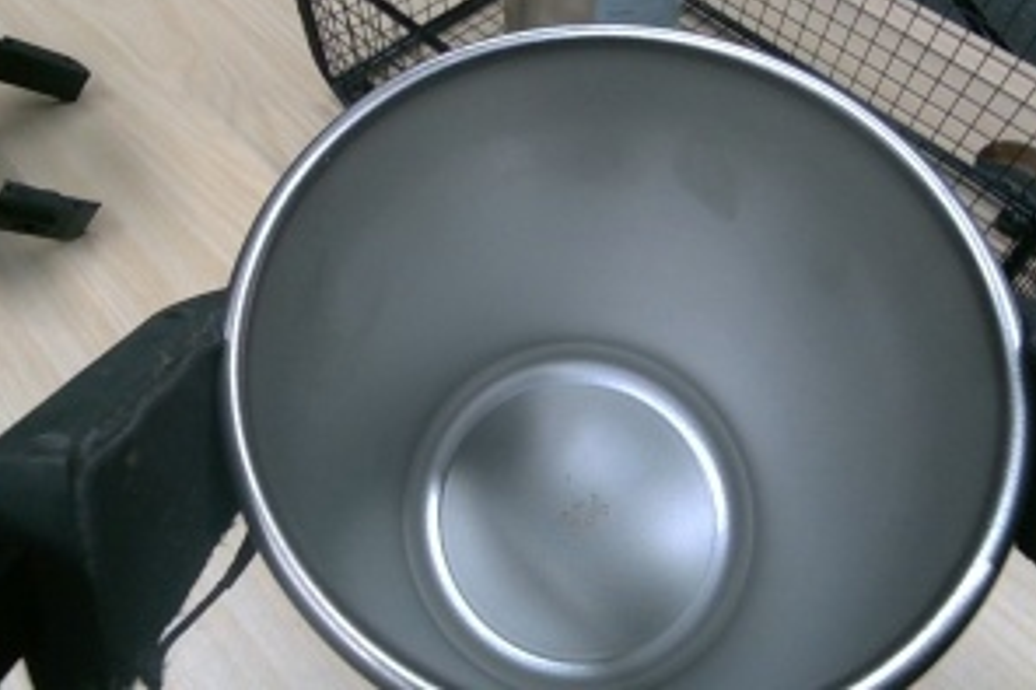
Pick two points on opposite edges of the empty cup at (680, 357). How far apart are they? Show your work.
Physical span ≈ 8.4 cm
Edge pixels: (229, 357), (1016, 357)
Apparent span = 1016 - 229 = 787 px
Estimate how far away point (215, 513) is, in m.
0.079
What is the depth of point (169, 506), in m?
0.069
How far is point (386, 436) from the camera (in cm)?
11.2
